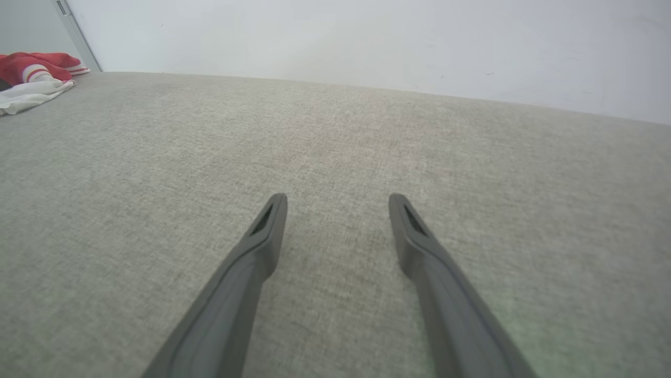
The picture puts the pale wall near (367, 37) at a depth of 0.42 meters.
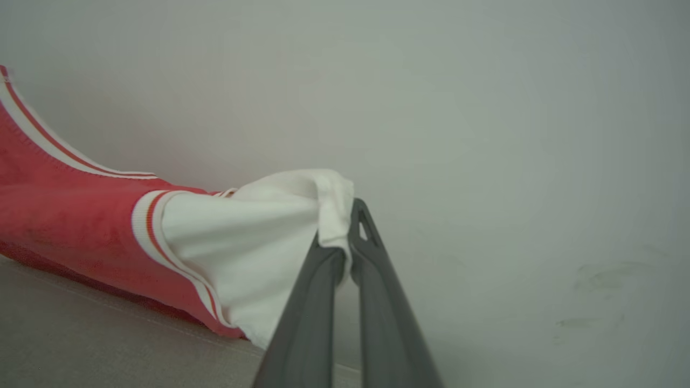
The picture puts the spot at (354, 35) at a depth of 0.23 meters.
